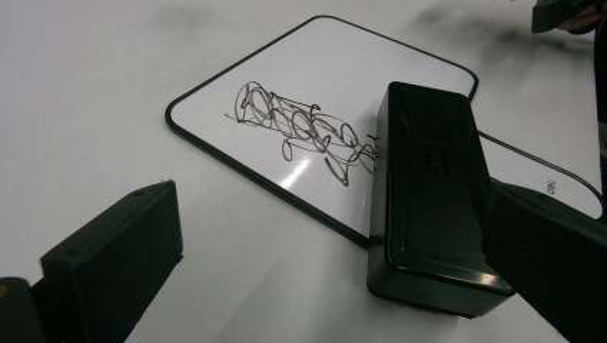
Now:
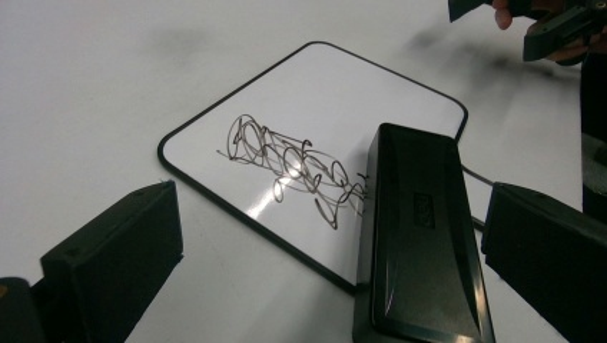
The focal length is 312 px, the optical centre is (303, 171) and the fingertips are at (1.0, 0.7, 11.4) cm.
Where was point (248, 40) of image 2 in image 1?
[253, 15]
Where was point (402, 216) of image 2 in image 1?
[415, 165]
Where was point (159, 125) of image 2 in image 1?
[167, 91]
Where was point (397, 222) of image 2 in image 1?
[410, 169]
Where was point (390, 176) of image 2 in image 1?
[401, 128]
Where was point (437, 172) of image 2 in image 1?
[450, 125]
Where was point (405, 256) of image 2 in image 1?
[420, 200]
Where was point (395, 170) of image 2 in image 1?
[407, 123]
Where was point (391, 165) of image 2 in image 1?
[402, 118]
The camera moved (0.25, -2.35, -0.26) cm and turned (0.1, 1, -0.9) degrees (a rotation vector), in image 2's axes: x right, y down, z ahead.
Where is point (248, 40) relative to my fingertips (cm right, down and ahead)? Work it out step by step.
Match in image 1: (253, 15)
Lens distortion: small
With the camera's turn undone = (253, 15) rotated by (-0.1, -1, 0.9) degrees = (250, 14)
Parallax in y = 14 - 40 = -26 px
Pixels from centre = 14 - 171 = -157 px
Depth = (focal length × move down - pixels from centre × move ahead) / parallax = (312 × (-2.35) - (-157) × (-0.26)) / (-26) = (-733.2 - 40.82) / (-26) = -774.02 / (-26) = 29.8 cm
Right of the camera = (x - centre x) × depth / focal length = (248 - 303) × 29.8 / 312 = -5.3 cm
Down from the camera = (y - centre y) × depth / focal length = (40 - 171) × 29.8 / 312 = -12.5 cm
Offset = (right, down, depth) - fingertips = (-5.3, -12.5, 29.8) - (1.0, 0.7, 11.4) = (-6.3, -13.2, 18.4) cm
Would the fingertips close on that exact spot? no
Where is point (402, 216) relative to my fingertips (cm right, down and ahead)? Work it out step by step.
Match in image 1: (415, 165)
Lens distortion: small
With the camera's turn undone = (415, 165) rotated by (-0.1, -1, 0.9) degrees = (409, 167)
Parallax in y = 167 - 216 = -49 px
Pixels from centre = 167 - 171 = -4 px
Depth = (focal length × move down - pixels from centre × move ahead) / parallax = (312 × (-2.35) - (-4) × (-0.26)) / (-49) = (-733.2 - 1.04) / (-49) = -734.24 / (-49) = 15.0 cm
Right of the camera = (x - centre x) × depth / focal length = (402 - 303) × 15.0 / 312 = 4.8 cm
Down from the camera = (y - centre y) × depth / focal length = (216 - 171) × 15.0 / 312 = 2.2 cm
Offset = (right, down, depth) - fingertips = (4.8, 2.2, 15.0) - (1.0, 0.7, 11.4) = (3.8, 1.5, 3.6) cm
Would the fingertips close on that exact spot? no
